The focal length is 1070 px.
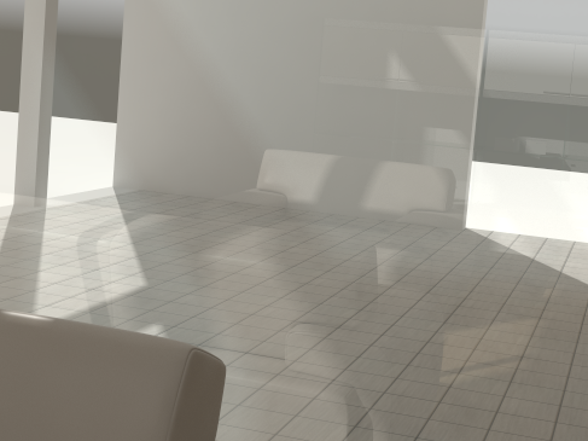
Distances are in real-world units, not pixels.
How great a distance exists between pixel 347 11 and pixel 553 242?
2.60ft

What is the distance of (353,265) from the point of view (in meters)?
2.84

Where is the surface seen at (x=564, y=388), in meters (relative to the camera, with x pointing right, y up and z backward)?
(0.68, -0.42, -2.71)

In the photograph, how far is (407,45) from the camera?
107 inches

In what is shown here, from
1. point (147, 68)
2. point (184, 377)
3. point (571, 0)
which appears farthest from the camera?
point (147, 68)

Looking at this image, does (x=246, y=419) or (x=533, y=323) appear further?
(x=246, y=419)

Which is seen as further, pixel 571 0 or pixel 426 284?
pixel 426 284

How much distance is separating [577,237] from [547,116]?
0.31m

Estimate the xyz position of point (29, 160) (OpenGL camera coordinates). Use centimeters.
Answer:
(-77, 18, -311)

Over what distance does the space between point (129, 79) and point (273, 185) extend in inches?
20.1

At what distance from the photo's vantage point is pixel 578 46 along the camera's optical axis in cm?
259

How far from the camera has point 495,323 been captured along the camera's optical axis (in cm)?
274

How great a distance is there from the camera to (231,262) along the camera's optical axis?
2950mm

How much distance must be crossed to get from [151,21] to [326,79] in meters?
0.53

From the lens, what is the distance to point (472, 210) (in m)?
2.73

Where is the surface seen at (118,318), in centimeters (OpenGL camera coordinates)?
(-50, -28, -308)

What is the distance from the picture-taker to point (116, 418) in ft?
6.96

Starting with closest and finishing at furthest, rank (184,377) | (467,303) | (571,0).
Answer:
(184,377)
(571,0)
(467,303)

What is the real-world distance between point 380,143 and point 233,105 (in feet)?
1.38

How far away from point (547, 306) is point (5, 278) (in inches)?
61.6

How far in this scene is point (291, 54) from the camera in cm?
283

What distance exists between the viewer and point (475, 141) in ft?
8.86

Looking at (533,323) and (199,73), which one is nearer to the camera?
(533,323)
